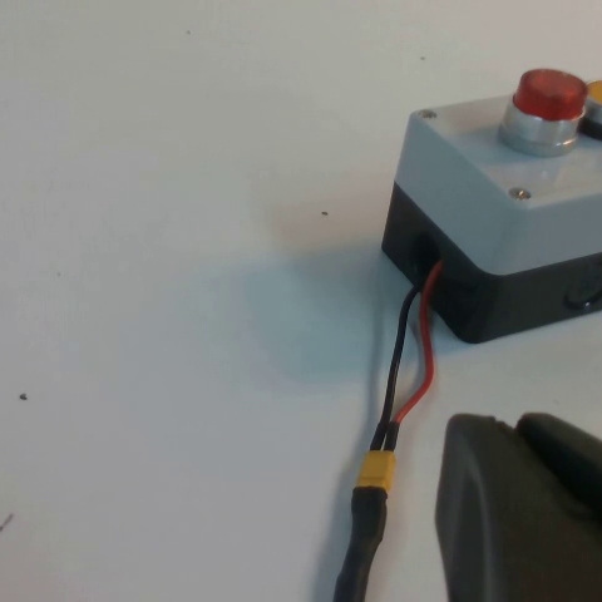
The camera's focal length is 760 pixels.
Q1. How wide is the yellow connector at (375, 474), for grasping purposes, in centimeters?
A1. 1 cm

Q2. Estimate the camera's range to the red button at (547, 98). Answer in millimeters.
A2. 267 mm

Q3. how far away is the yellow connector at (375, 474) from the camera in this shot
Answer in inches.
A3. 10 in

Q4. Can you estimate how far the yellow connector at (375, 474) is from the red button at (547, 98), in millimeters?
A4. 143 mm

